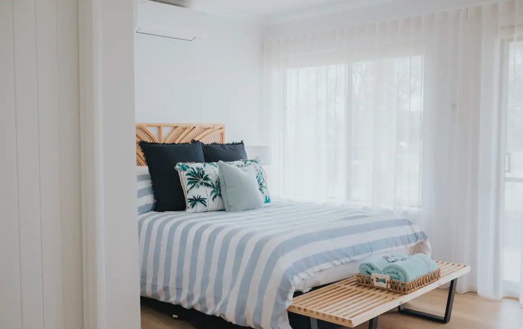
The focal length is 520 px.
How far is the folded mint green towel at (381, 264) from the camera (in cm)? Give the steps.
Edges: (359, 264), (405, 258)
Actual size ≈ 27.5 cm
Apparent size = √((405 − 359)² + (264 − 258)²) = 46 px
Depth = focal length × actual size ÷ apparent size = 520 × 27.5 ÷ 46 = 310.9 cm
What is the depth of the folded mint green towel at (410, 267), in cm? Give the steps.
Edges: (386, 274), (430, 258)
Actual size ≈ 27.9 cm
Apparent size = √((430 − 386)² + (274 − 258)²) = 47 px
Depth = focal length × actual size ÷ apparent size = 520 × 27.9 ÷ 47 = 308.7 cm
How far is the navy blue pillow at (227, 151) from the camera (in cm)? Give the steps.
Edges: (203, 153), (245, 150)
Actual size ≈ 37.3 cm
Apparent size = √((245 − 203)² + (153 − 150)²) = 42 px
Depth = focal length × actual size ÷ apparent size = 520 × 37.3 ÷ 42 = 461.8 cm
